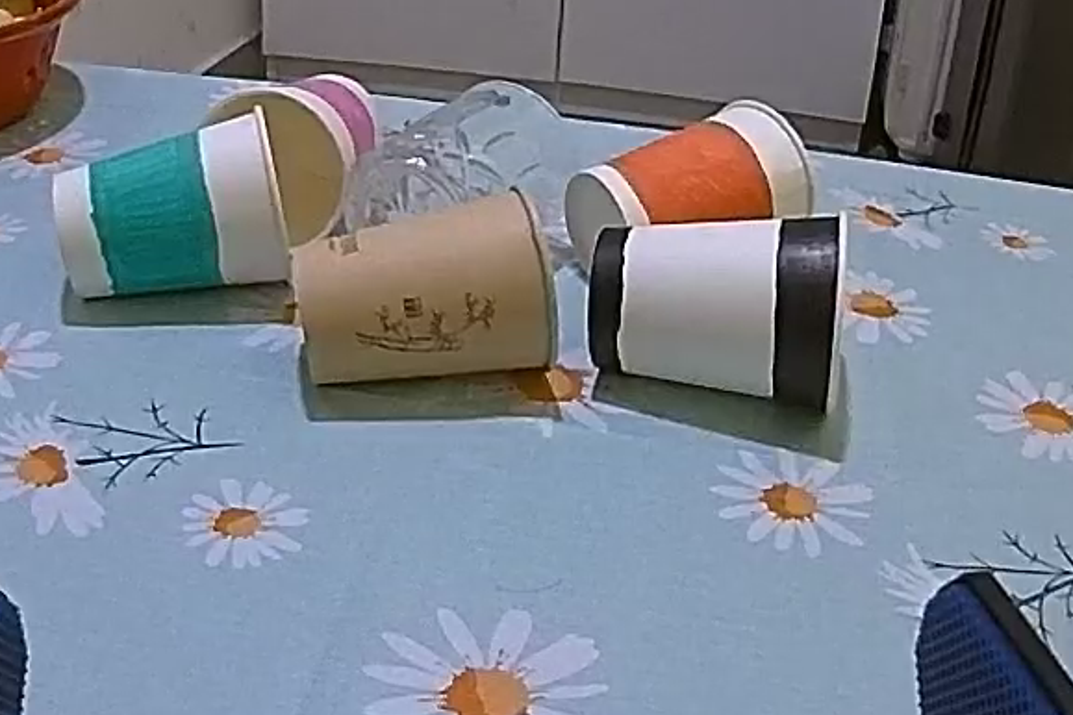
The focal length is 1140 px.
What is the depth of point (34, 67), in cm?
62.0
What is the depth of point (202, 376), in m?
0.421
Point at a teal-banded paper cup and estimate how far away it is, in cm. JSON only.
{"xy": [162, 215], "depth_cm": 43.9}
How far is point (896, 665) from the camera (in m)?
0.301
